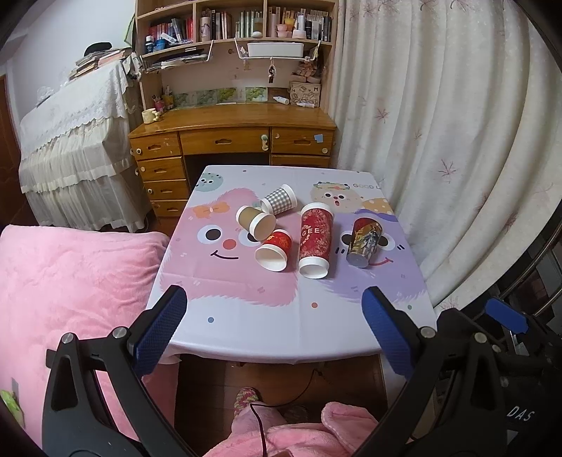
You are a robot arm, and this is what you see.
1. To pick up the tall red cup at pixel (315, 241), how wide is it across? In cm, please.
around 7.8 centimetres
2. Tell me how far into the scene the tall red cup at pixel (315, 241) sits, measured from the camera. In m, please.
around 0.510 metres
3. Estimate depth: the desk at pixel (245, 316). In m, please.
around 0.431 metres
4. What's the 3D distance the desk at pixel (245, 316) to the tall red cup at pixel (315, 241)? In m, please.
around 0.237 metres
